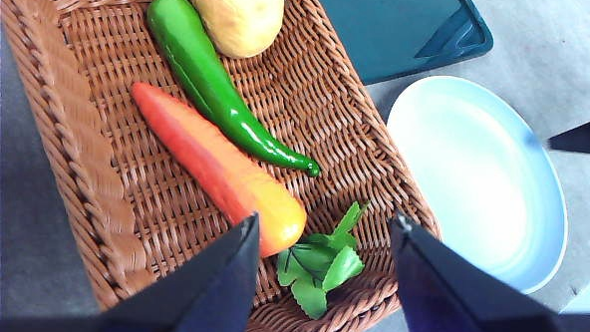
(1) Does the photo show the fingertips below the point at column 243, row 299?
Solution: no
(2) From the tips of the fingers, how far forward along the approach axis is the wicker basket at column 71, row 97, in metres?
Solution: approximately 0.122 metres
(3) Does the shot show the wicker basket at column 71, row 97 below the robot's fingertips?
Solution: no
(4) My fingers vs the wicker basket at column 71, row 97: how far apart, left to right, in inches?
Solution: left by 5.4 inches
